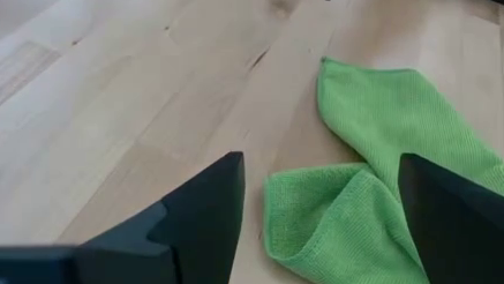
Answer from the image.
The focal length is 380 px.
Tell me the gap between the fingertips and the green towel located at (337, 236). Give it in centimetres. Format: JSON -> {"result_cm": 13.3}
